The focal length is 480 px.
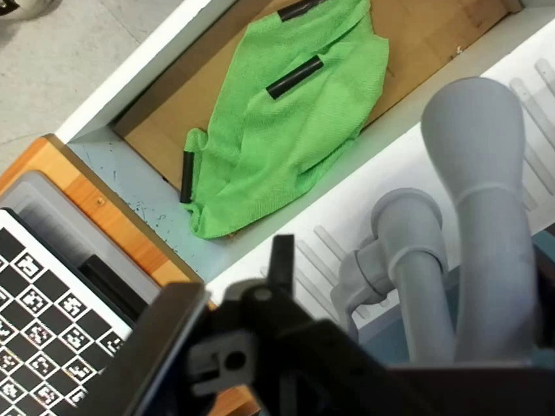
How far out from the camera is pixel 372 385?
0.079 m

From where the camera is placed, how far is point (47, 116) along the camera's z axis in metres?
0.992

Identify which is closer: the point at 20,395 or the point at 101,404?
the point at 101,404

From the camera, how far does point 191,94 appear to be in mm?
411

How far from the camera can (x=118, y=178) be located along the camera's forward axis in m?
0.391

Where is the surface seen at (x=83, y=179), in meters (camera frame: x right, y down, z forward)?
(-0.140, -0.021, 0.362)

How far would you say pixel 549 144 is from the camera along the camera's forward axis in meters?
0.300

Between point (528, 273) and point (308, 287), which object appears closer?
point (528, 273)

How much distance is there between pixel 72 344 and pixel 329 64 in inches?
11.09

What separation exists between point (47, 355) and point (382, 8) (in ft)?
1.200

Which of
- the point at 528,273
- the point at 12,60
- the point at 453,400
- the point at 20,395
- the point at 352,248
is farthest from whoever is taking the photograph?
the point at 12,60

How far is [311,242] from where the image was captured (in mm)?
353

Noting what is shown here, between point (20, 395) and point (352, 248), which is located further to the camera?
point (20, 395)

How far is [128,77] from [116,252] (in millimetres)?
128

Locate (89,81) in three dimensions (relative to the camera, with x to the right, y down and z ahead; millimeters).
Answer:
(-357, -242, 949)

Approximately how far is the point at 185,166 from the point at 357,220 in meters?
0.170

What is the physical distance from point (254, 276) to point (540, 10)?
301 millimetres

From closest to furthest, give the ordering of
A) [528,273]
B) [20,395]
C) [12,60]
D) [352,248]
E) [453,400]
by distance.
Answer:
1. [453,400]
2. [528,273]
3. [352,248]
4. [20,395]
5. [12,60]

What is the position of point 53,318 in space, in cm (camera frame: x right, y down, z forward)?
(-15.7, 7.8, 35.3)

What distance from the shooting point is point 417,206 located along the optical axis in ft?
1.010

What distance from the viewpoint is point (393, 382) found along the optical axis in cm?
7.8

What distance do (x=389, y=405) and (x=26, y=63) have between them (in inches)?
41.65

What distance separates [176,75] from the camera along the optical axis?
40.5 cm
